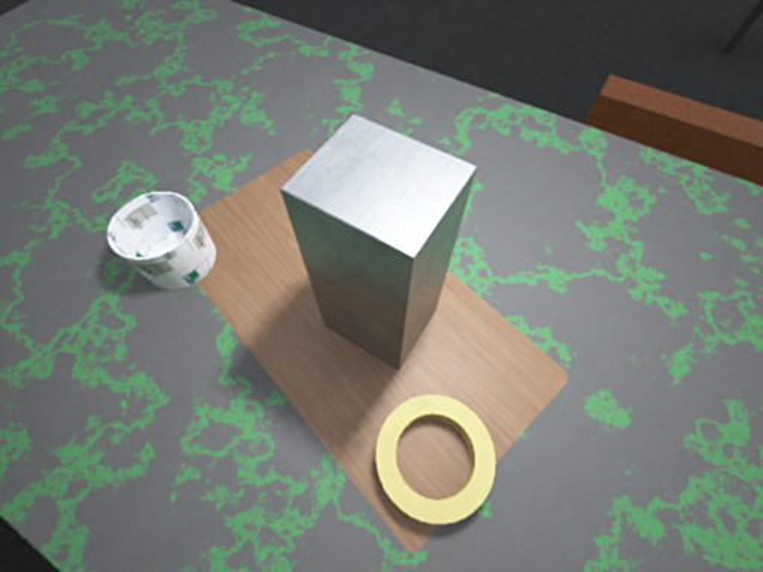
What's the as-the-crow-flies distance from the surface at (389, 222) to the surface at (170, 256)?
Roughly 0.303 metres

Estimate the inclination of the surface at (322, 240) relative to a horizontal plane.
Roughly 90°

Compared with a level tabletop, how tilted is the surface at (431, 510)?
Roughly 0°

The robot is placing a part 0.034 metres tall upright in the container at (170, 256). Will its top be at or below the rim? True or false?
True

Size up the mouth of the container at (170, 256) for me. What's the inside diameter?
Roughly 0.091 metres

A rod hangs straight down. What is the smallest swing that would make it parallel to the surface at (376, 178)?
Roughly 90°

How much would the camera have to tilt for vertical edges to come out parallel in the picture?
Roughly 61°

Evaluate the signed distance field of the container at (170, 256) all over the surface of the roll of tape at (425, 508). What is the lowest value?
Roughly 0.287 metres

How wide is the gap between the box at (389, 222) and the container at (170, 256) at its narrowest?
Roughly 0.166 metres

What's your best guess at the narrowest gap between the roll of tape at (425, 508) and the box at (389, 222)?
Roughly 0.037 metres

